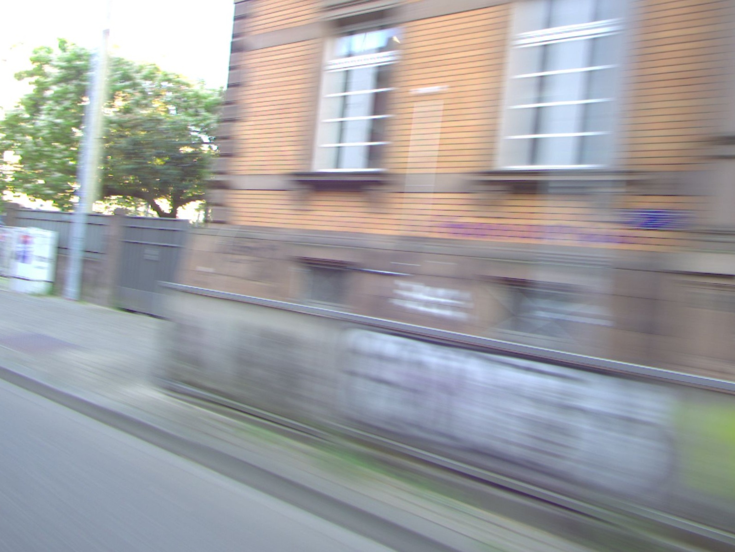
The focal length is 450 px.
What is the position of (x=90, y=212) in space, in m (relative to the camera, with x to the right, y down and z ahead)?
(-6.60, -1.44, 11.03)

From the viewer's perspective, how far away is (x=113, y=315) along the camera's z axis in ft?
28.7

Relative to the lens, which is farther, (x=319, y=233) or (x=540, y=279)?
(x=319, y=233)

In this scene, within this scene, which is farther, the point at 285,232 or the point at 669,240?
the point at 285,232

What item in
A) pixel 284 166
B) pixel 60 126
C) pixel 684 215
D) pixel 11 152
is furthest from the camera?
pixel 60 126

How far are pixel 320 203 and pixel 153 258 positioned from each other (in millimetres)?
3835

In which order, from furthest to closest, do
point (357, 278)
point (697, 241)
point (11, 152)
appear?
point (11, 152)
point (357, 278)
point (697, 241)

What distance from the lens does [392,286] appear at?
618 cm

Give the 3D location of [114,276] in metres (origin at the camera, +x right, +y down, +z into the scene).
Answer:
(-5.12, 0.02, 9.29)

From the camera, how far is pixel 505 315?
18.2ft

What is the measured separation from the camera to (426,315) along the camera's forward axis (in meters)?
5.88

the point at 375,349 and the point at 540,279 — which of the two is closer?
the point at 375,349

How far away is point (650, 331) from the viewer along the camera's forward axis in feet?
15.3

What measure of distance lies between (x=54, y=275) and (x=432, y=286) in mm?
9041

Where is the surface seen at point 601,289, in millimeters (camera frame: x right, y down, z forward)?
(2541, 143, 4864)

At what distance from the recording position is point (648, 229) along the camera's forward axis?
4919 millimetres

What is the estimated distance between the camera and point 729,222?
166 inches

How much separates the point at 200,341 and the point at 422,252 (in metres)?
3.04

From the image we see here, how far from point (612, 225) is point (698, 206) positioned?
0.81 meters

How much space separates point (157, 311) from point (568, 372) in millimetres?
7858

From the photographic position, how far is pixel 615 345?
15.7ft

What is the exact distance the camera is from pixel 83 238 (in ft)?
32.7

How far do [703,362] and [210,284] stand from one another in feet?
22.9
